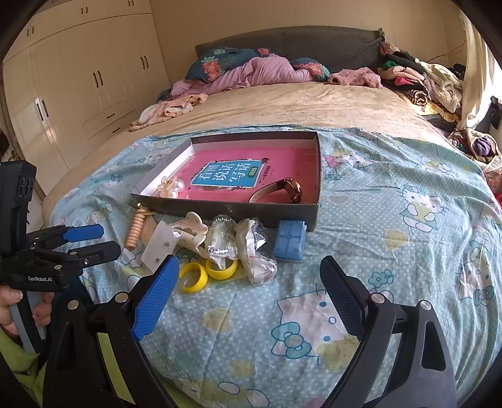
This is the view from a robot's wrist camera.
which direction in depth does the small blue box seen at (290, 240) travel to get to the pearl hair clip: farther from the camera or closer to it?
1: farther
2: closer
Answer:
1: farther
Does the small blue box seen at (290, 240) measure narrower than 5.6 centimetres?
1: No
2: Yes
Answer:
2: Yes
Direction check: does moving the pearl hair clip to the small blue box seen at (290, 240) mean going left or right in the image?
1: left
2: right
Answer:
2: right
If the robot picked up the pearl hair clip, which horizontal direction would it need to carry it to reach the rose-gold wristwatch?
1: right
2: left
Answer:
1: right
